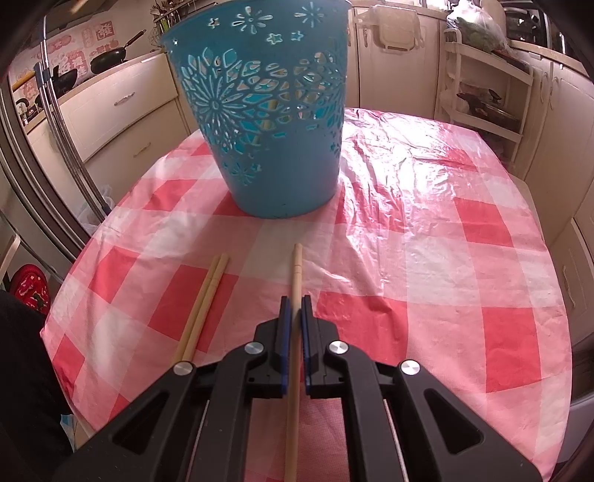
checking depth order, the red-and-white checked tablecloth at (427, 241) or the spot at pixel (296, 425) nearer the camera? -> The spot at pixel (296, 425)
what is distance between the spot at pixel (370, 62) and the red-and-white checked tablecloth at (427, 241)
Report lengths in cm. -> ~101.6 centimetres
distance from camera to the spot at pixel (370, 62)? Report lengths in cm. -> ~71.6 centimetres
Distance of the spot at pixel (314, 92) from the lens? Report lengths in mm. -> ~107 millimetres
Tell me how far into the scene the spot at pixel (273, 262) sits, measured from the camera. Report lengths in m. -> ~0.154 metres
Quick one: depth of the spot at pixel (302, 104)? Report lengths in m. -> ~0.110 metres
